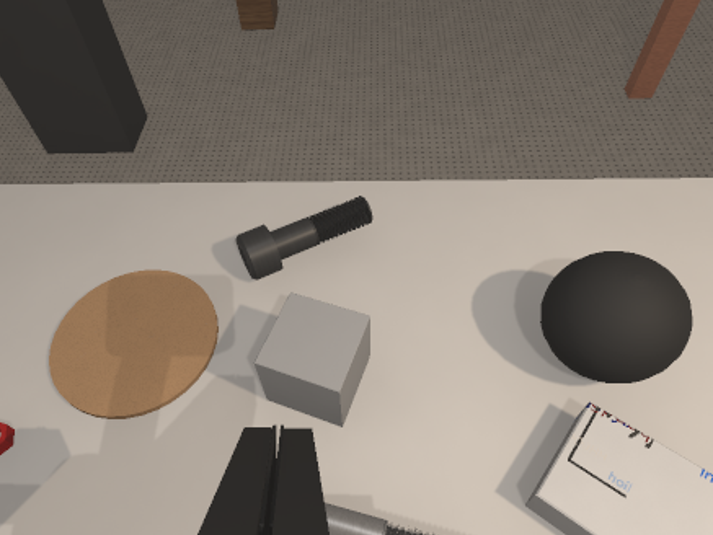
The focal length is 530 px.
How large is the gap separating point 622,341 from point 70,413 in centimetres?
28.5

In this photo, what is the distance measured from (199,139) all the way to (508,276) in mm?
1654

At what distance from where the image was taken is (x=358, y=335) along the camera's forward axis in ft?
0.86

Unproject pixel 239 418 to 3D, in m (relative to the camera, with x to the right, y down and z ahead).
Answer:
(-0.064, 0.082, 0.281)

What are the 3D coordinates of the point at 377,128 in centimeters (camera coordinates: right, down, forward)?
(6.7, -46.8, 181.4)

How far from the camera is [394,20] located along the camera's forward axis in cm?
223.7

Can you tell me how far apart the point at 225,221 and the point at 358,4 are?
7.376 ft

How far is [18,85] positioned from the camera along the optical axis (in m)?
1.56

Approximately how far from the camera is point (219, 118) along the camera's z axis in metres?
1.87

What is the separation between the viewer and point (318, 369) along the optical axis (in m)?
0.25

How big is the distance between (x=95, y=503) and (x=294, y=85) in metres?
1.90

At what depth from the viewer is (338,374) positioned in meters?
0.25

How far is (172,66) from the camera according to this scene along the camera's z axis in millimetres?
2083

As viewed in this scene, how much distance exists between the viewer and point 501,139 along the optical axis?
176.3 centimetres
